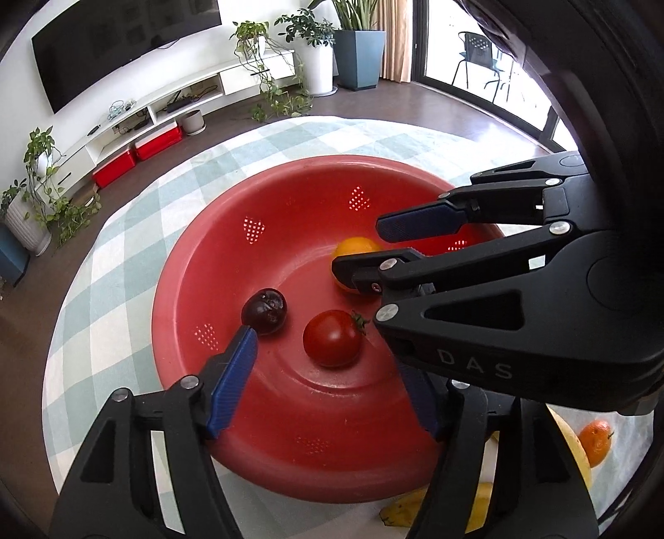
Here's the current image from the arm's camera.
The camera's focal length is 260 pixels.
Measured from the camera, the surface at (349, 259) is 12.6 centimeters away.
Of the surface at (494, 443) and the surface at (437, 379), the one farther from the camera is the surface at (494, 443).
By my estimate, the surface at (332, 201) is 18.3 centimeters from the camera.
